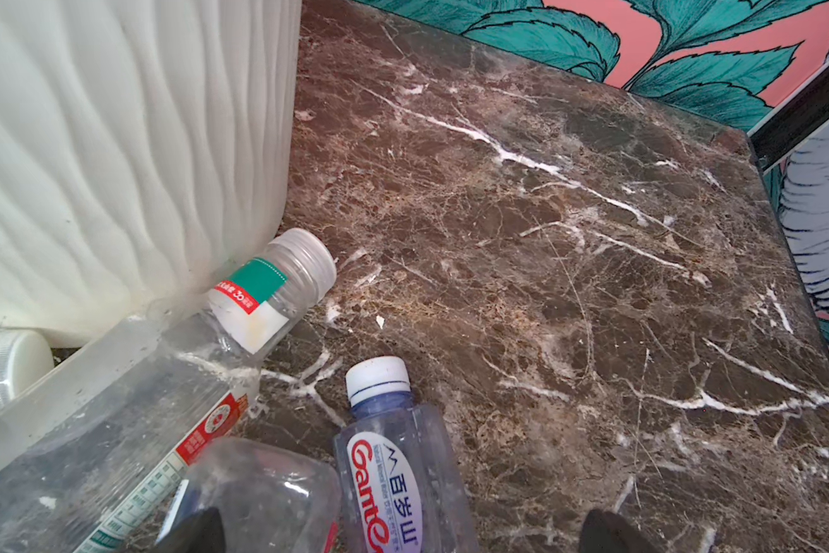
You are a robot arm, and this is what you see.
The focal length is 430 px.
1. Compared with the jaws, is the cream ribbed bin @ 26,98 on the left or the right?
left
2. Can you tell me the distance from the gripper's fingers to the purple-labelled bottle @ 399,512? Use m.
0.083 meters
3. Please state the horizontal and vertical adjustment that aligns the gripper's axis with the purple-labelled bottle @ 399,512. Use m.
right by 0.002 meters / down by 0.063 meters
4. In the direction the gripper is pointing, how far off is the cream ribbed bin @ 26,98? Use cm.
5.5 centimeters
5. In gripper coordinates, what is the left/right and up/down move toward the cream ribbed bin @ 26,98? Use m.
left by 0.091 meters / up by 0.081 meters
